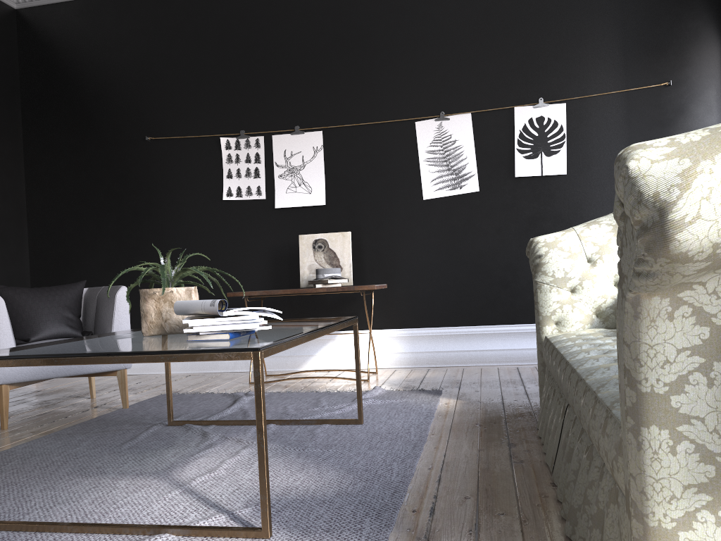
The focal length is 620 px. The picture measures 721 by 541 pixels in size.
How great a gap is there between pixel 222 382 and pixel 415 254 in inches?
74.8

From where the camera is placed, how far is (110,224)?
581 cm

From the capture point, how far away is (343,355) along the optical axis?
5364 millimetres

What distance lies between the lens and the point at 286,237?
548cm

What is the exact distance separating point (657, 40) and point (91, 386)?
198 inches

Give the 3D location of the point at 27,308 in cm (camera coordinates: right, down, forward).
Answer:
(-212, 16, 397)

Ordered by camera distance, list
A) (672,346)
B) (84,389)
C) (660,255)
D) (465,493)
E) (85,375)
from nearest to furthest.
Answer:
1. (660,255)
2. (672,346)
3. (465,493)
4. (85,375)
5. (84,389)

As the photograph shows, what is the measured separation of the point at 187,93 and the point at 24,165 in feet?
5.84

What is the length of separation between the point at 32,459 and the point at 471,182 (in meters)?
3.72

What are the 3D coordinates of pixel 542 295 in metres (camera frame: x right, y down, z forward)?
(0.95, 0.07, 3.26)

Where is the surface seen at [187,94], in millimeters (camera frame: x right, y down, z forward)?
(-1564, -1702, 5647)

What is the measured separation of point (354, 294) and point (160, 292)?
2947 millimetres

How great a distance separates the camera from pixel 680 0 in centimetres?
484

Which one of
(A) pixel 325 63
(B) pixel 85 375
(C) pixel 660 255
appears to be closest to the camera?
(C) pixel 660 255

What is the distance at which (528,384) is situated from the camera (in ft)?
13.6

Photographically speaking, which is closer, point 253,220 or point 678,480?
point 678,480

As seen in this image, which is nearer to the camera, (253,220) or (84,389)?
(84,389)

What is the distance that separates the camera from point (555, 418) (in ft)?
7.94

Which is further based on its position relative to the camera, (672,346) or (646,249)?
(672,346)

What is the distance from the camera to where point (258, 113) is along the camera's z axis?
552 cm

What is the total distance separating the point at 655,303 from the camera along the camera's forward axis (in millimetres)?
1044

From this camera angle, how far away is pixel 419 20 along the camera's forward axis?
206 inches

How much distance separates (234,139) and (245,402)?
2618mm
